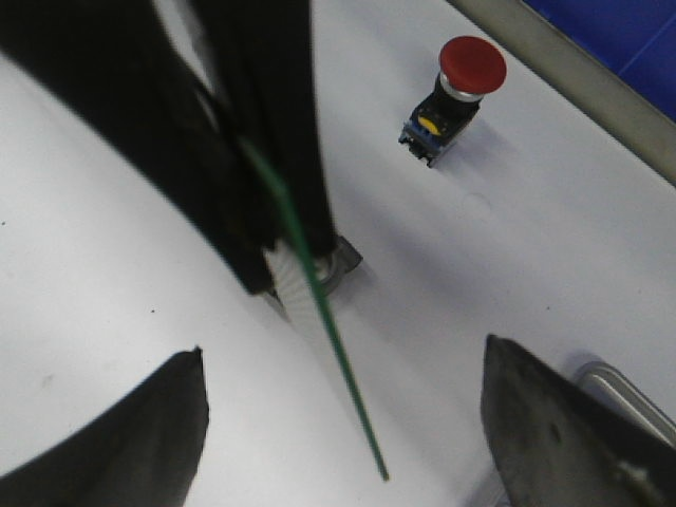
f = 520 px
(1) What is the depth value of pixel [302, 80]? I need it in inches. A rough figure will do. Answer in JSON.
Solution: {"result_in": 3}
(2) Estimate the distance from the camera to pixel [255, 361]. I need it in inches. A rough figure will do. Answer in JSON.
Solution: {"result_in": 11}
(3) Is pixel [417, 86] or pixel [63, 209] the nearer one? Answer in JSON.
Solution: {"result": "pixel [63, 209]"}
(4) is the camera less than 2 inches away from pixel [501, 387]
Answer in JSON.
Solution: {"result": false}
(5) What distance separates pixel [279, 433] from the camera? I need it in inches. A rough figure will do. Answer in JSON.
Solution: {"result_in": 10}
